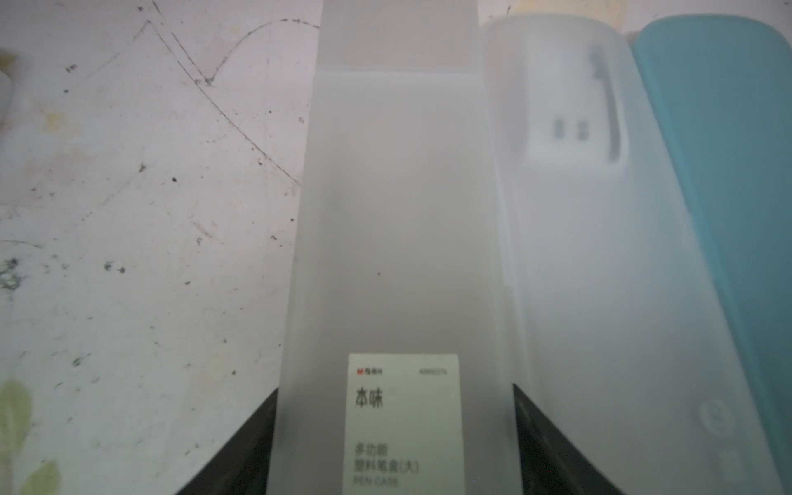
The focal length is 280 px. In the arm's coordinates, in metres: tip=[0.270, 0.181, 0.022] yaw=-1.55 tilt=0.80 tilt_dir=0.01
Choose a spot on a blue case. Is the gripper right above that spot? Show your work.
Blue case: pixel (713, 62)
Where the gripper would land: (393, 395)
Offset right in the image ≈ 0.152 m
Offset up in the image ≈ 0.137 m
Image right, in the arm's axes = (cos(yaw), sin(yaw)) = (cos(-1.55), sin(-1.55)) = (0.021, -1.000)
Image up, in the arm's axes = (-sin(yaw), cos(yaw)) = (1.000, 0.021)
Move = offset right × image right + offset up × image up = 0.152 × (0.021, -1.000) + 0.137 × (1.000, 0.021) = (0.140, -0.149) m
Goal = tip + move = (0.270, 0.181) + (0.140, -0.149) = (0.410, 0.032) m
Length of the move = √(0.140² + (-0.149)²) = 0.204 m
Lined up (within 0.02 m)? 0.204 ≥ 0.02, so no
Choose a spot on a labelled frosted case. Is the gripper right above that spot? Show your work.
Labelled frosted case: pixel (609, 293)
Where the gripper would land: (393, 395)
Offset right in the image ≈ 0.077 m
Offset up in the image ≈ 0.033 m
Image right, in the arm's axes = (cos(yaw), sin(yaw)) = (cos(-1.55), sin(-1.55)) = (0.021, -1.000)
Image up, in the arm's axes = (-sin(yaw), cos(yaw)) = (1.000, 0.021)
Move = offset right × image right + offset up × image up = 0.077 × (0.021, -1.000) + 0.033 × (1.000, 0.021) = (0.035, -0.076) m
Goal = tip + move = (0.270, 0.181) + (0.035, -0.076) = (0.305, 0.105) m
Length of the move = √(0.035² + (-0.076)²) = 0.084 m
Lined up (within 0.02 m)? 0.084 ≥ 0.02, so no
